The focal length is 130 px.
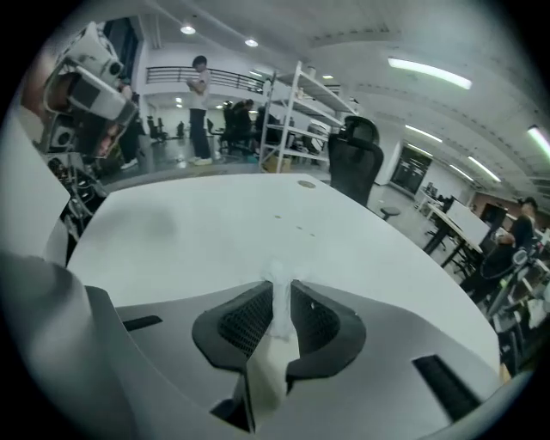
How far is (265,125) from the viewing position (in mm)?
2001

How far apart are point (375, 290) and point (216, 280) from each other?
0.573 ft

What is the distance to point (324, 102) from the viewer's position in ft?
7.29

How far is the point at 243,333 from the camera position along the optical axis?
0.215 ft

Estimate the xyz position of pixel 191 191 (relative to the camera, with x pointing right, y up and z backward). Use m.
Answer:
(-0.176, 0.054, -0.223)

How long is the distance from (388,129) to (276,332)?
6.71m

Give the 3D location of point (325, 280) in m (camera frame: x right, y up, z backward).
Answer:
(0.049, -0.069, -0.132)

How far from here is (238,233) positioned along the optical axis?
163 millimetres

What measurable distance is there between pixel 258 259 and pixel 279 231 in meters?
0.06

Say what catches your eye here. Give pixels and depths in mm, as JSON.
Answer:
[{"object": "tissue", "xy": [279, 299], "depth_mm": 112}]

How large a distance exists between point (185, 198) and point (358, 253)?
302 millimetres

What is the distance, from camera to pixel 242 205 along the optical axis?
21.6cm

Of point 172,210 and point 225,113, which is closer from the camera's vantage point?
point 172,210

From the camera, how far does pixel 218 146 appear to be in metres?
2.91

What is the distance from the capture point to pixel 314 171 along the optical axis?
128.02 inches

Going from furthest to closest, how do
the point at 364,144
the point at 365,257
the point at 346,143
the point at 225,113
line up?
the point at 225,113 > the point at 346,143 > the point at 364,144 > the point at 365,257

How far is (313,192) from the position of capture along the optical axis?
12.96 inches

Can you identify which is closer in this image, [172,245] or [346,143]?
[172,245]
